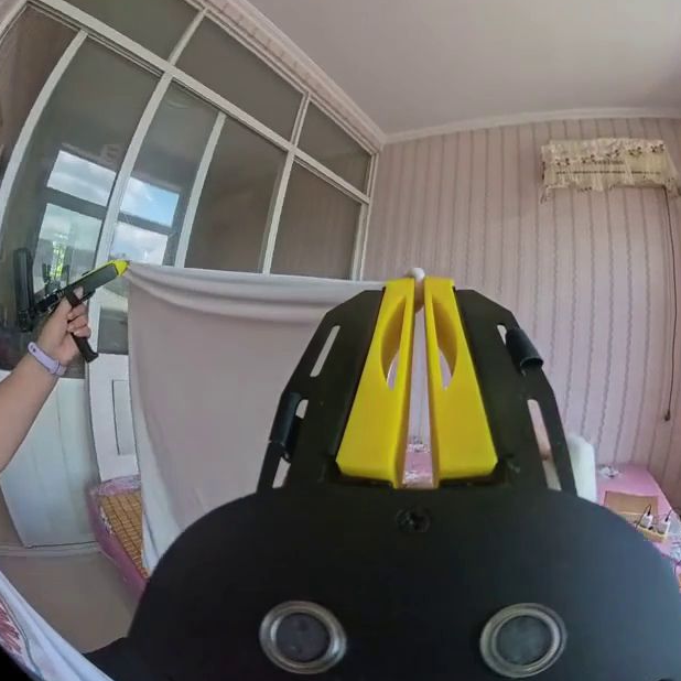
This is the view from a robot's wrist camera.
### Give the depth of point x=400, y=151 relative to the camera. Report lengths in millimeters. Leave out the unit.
2658

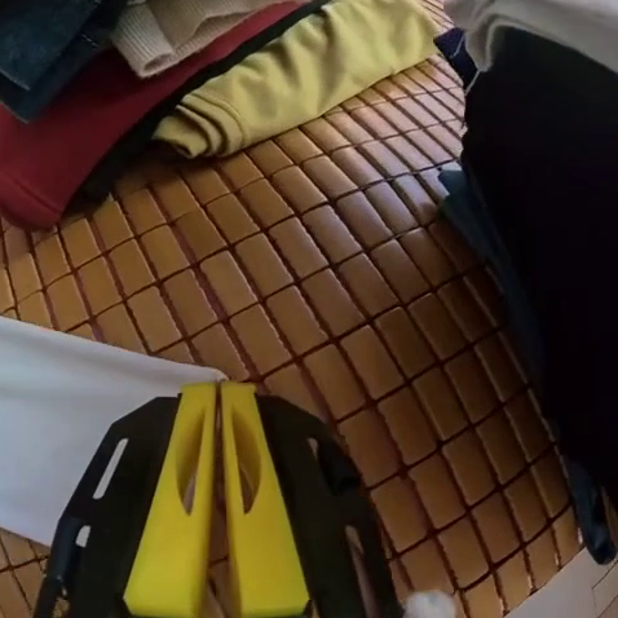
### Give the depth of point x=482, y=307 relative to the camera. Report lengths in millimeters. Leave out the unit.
242

